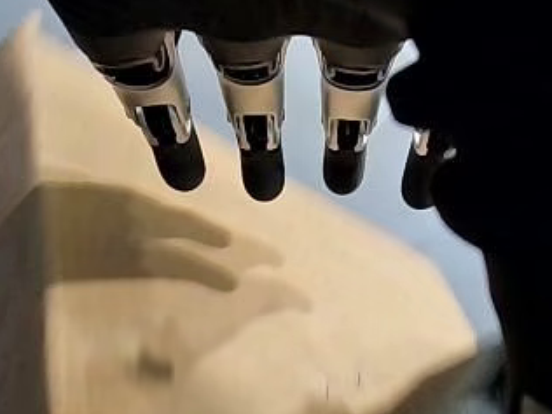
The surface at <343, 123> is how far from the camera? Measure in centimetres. Approximately 15.5 centimetres
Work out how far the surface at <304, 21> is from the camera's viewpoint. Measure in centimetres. Approximately 8.6 centimetres
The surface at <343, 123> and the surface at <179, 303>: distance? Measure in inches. Approximately 2.7 inches
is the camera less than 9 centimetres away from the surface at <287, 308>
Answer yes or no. No
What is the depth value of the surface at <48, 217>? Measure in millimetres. Approximately 147 millimetres
